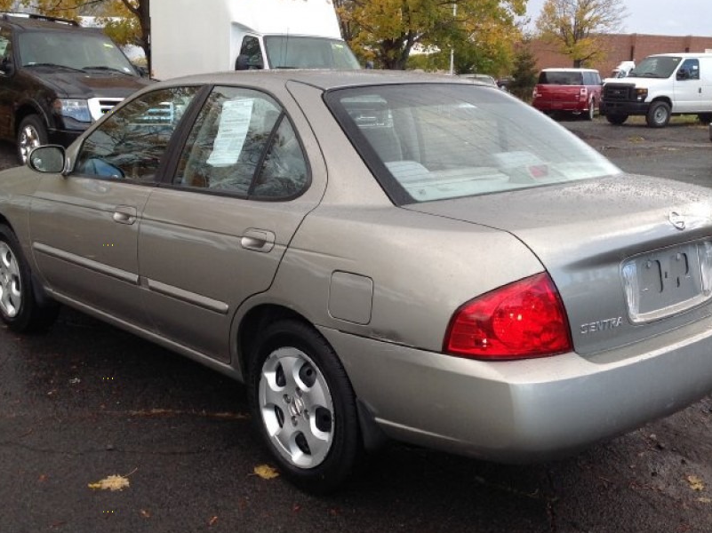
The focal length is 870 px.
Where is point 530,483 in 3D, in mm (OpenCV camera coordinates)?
(724, 903, 3592)

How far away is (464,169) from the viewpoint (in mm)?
3545

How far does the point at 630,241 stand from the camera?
300 centimetres

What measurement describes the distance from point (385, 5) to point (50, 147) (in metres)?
20.8

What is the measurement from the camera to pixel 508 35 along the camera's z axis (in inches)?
1012

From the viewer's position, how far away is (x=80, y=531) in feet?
10.5

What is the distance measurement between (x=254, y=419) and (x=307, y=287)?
79 cm

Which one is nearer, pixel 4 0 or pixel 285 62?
pixel 285 62

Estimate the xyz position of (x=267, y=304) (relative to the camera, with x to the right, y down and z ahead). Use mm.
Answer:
(-354, 151, 3483)

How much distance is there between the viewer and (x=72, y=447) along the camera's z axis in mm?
3911

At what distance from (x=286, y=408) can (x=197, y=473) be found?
52 centimetres

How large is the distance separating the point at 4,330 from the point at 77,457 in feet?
6.69

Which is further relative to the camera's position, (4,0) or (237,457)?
(4,0)

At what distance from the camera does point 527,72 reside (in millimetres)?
39348

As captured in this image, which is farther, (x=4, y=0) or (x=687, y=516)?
(x=4, y=0)

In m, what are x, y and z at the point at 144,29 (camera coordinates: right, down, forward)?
(-5.16, -5.79, 21.49)

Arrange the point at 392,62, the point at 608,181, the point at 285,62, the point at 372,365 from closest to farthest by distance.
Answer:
the point at 372,365
the point at 608,181
the point at 285,62
the point at 392,62

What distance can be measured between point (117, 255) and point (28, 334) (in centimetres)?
146

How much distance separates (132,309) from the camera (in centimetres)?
438

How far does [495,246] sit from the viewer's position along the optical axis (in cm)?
284

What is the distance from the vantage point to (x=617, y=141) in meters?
20.4

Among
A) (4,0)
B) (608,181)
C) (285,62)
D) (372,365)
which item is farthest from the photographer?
(4,0)

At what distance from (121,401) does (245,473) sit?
3.46 ft
